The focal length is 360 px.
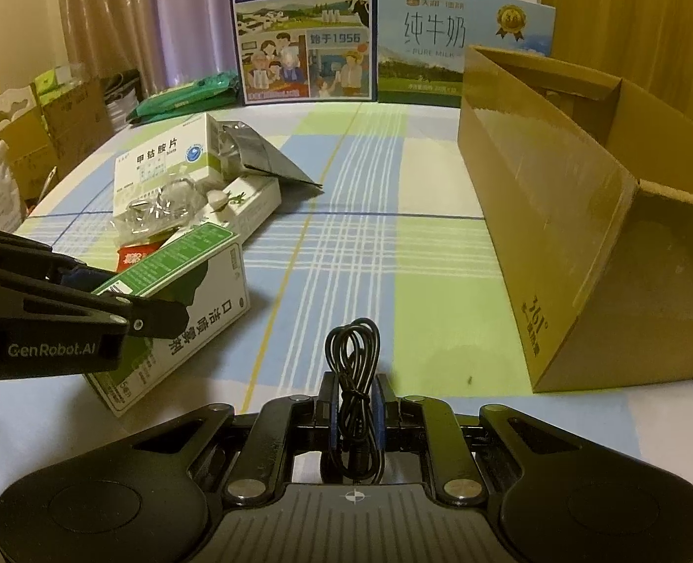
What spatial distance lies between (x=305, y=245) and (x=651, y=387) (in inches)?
10.69

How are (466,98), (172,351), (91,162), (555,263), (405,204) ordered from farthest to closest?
(91,162) > (466,98) > (405,204) > (172,351) > (555,263)

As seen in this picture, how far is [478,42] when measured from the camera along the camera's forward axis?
44.2 cm

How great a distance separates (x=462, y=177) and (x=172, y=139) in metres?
0.291

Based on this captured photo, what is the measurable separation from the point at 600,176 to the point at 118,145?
0.634m

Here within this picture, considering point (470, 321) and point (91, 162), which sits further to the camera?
point (91, 162)

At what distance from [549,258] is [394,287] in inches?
4.23

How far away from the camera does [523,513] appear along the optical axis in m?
0.046

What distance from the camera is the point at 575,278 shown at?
138mm

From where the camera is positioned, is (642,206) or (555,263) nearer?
(642,206)

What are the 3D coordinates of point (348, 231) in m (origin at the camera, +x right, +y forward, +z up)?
(0.002, 0.295, 0.040)

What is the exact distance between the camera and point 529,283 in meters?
0.195

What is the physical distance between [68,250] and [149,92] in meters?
1.419

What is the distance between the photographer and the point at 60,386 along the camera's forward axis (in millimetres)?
186

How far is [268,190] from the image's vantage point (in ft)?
0.991

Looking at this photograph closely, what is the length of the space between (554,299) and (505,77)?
0.517 ft

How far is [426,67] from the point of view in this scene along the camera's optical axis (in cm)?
48.7

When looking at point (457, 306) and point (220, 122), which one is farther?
point (220, 122)

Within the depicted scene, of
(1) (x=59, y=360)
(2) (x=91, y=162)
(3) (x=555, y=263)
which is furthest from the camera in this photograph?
(2) (x=91, y=162)

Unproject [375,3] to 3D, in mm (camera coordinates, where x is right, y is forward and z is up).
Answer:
(40, 427, 408)

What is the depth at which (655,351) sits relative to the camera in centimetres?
14.5

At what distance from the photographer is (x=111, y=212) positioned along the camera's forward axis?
1.133ft

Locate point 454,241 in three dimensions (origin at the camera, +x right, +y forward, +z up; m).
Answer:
(0.085, 0.282, 0.032)
